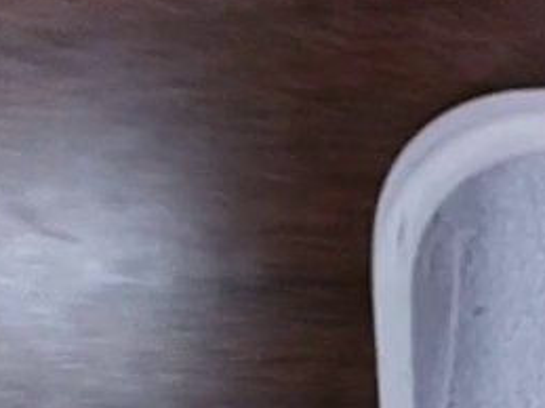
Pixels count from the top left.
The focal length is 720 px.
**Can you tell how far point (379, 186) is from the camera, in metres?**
0.069 m

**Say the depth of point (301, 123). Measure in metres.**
0.067 m

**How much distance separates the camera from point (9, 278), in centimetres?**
7.8 cm

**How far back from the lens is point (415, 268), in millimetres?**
70 mm

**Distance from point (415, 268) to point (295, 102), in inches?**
0.8 in

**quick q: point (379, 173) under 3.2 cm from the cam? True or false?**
False

